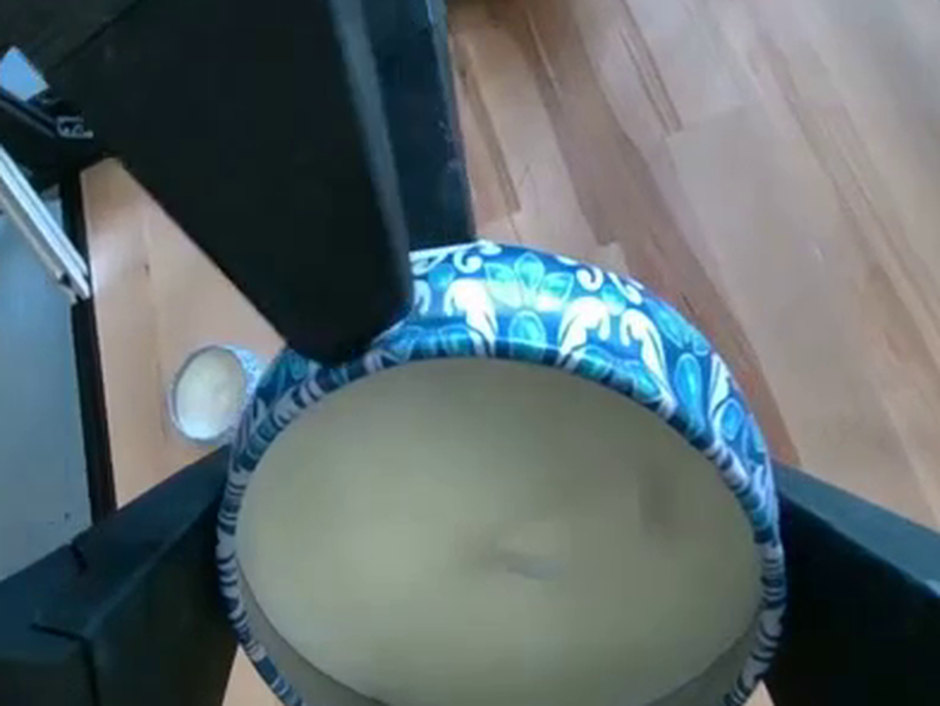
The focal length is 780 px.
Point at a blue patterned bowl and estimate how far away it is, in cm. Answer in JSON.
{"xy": [498, 520], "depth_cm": 9.4}
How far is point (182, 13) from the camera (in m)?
0.076
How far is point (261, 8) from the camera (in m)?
0.075
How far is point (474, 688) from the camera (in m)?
0.101
